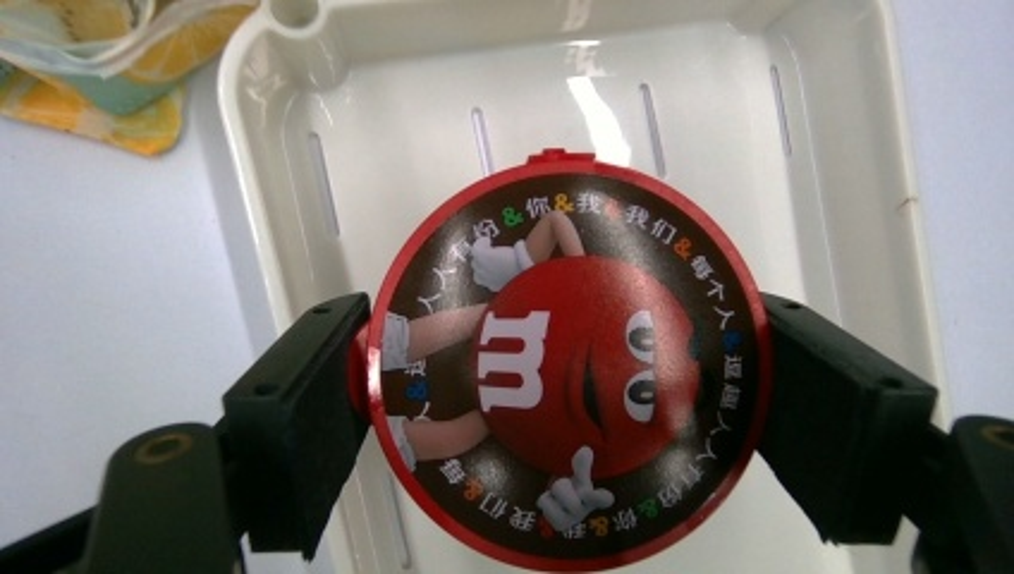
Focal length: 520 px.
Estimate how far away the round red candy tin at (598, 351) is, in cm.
8.0
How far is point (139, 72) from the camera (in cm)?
13.9
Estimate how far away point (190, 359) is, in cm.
16.7
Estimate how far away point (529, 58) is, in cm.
18.2
